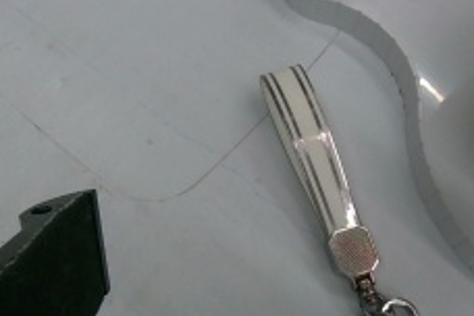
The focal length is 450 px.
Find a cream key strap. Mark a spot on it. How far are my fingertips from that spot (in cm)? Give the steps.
Where the fingertips would meet: at (305, 223), depth: about 11.2 cm
Cream key strap: at (290, 96), depth: about 18.2 cm
Forward = object depth - fingertip depth = 18.2 - 11.2 = 7.0 cm
Right of the fingertips: about 0.0 cm
Down from the fingertips: about -4.6 cm
Straight-line distance = sqrt(forward^2 + right^2 + down^2) = sqrt(7.0^2 + 0.0^2 + (-4.6)^2) = 8.4 cm
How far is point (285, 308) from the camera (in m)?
0.168
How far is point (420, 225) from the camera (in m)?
0.179
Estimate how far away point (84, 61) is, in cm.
20.5
